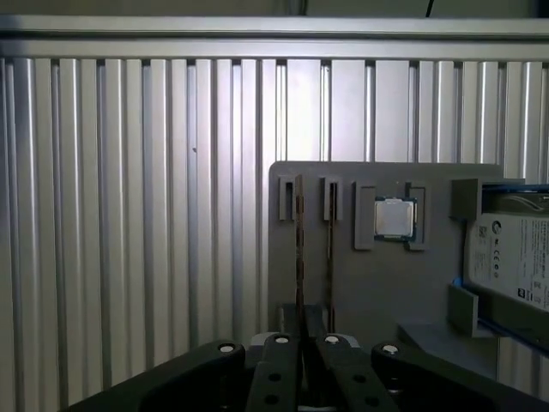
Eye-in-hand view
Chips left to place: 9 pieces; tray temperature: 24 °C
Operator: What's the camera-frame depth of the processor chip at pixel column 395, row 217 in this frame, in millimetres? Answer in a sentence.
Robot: Seen from the camera, the processor chip at pixel column 395, row 217 lies at a depth of 284 mm.
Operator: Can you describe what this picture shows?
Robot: A black gripper reaches over a grey fixture holding a square silver processor chip, with a labelled drive-like device to the right and ribbed metal behind.
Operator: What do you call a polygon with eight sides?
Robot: An octagon
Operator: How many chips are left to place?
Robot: There are 9 chips left to place.
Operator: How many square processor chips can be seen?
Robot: There is one processor chip.
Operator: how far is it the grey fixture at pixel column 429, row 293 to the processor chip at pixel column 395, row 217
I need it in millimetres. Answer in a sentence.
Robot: Between the grey fixture at pixel column 429, row 293 and the processor chip at pixel column 395, row 217, the distance is 76 mm.
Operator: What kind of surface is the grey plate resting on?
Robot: A ribbed silver metal surface
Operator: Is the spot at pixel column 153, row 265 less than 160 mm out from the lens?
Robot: No
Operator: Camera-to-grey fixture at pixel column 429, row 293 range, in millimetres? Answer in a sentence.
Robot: Along the camera's viewing axis, the grey fixture at pixel column 429, row 293 is 296 mm out.
